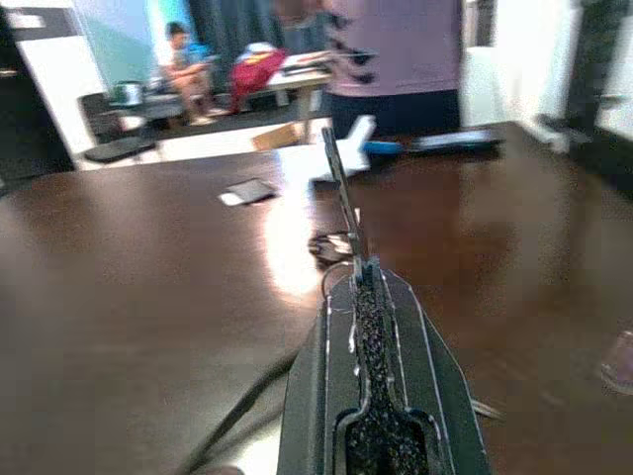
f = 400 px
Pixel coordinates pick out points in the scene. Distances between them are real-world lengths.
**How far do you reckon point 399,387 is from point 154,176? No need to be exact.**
832 millimetres

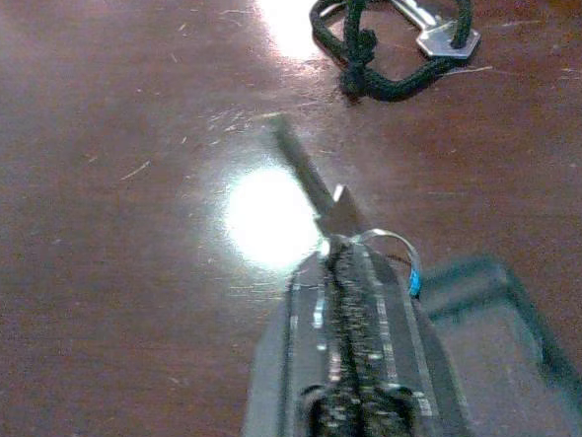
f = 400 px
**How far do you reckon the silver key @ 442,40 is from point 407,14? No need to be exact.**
24 millimetres

